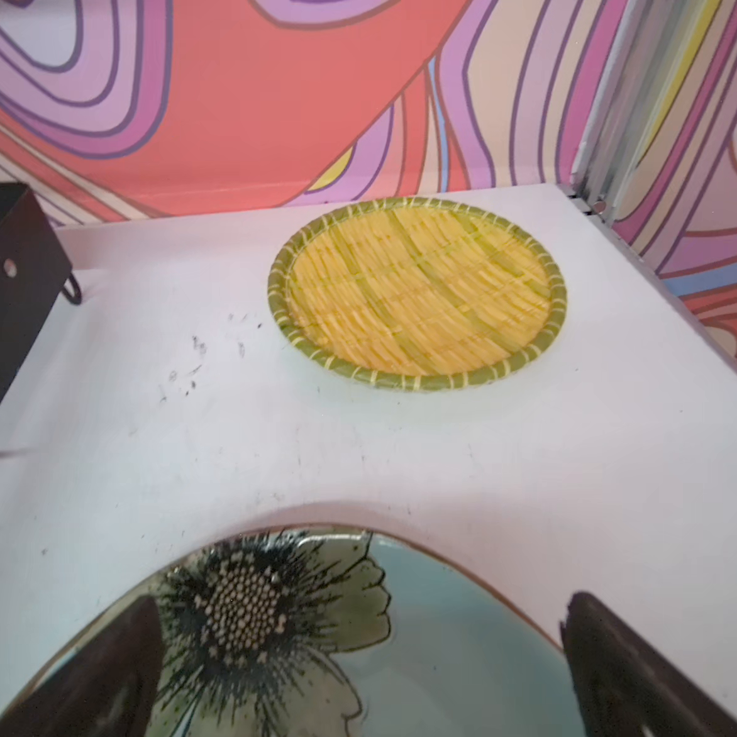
Which sideways direction is toward the pale green flowered plate at (429, 652) for the gripper, left or right?
right
With a reach of 300 millimeters from the fingertips, would the gripper be unable to touch the yellow plate at (417, 293) without moving the arm?
no
For moving the pale green flowered plate at (429, 652) to the yellow plate at (417, 293), state the direction in the image: up or down.
up
Thinking about the yellow plate at (417, 293), would the pale green flowered plate at (429, 652) need to go farther away from the camera or closer to the camera to end up in the same spot?
farther
